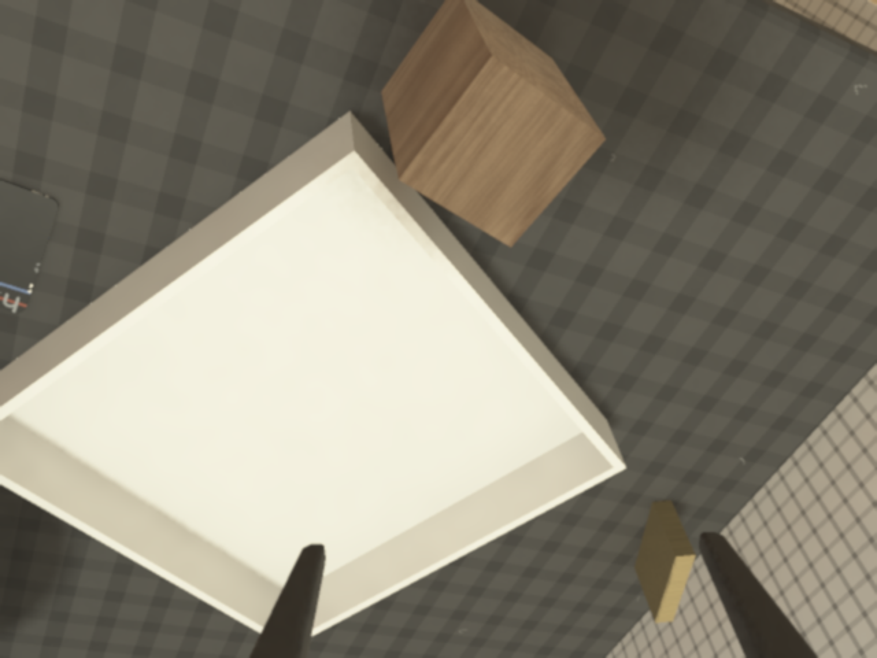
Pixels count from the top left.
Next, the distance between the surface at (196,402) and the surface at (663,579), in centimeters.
25.2
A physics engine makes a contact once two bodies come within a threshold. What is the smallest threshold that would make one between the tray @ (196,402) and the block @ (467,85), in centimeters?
1.3
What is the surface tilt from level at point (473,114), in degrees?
0
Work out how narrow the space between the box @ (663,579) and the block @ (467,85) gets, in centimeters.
22.9
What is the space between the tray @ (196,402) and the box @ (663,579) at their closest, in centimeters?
7.2
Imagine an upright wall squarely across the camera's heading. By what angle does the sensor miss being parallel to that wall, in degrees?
51
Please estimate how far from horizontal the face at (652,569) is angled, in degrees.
90
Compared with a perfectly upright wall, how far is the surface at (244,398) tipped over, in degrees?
90
